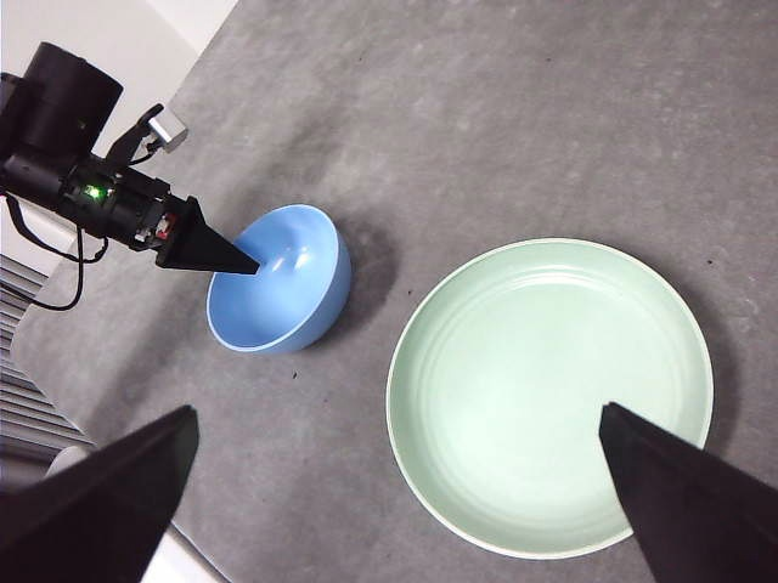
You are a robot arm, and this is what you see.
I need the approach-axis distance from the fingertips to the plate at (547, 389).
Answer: 20.1 centimetres.
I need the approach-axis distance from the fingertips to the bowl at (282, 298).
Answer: 36.2 centimetres.
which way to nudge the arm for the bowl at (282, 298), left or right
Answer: Left.
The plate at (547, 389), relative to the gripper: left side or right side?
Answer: Right.
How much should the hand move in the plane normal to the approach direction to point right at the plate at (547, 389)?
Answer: 9.5 centimetres right / 11.5 centimetres down.
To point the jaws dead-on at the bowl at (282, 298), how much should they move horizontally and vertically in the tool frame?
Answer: 10.7 centimetres left / 11.7 centimetres down.
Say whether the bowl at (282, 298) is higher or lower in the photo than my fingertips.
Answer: Higher.
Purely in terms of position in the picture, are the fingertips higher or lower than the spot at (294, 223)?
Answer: Lower.
